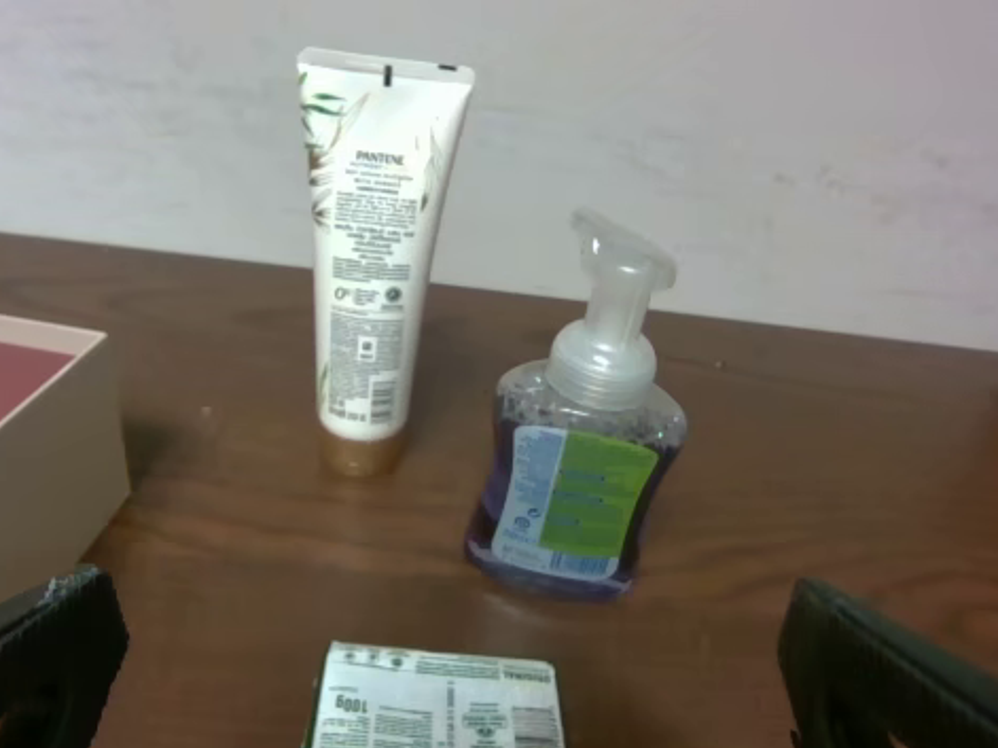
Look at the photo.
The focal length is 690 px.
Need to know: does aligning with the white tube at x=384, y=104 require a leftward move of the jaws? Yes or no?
Yes.

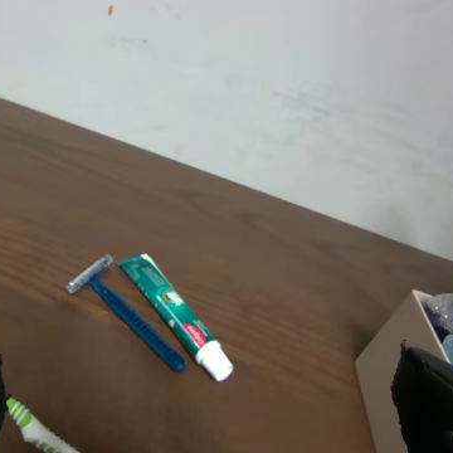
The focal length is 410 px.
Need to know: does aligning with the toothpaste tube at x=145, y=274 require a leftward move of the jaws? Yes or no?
Yes.

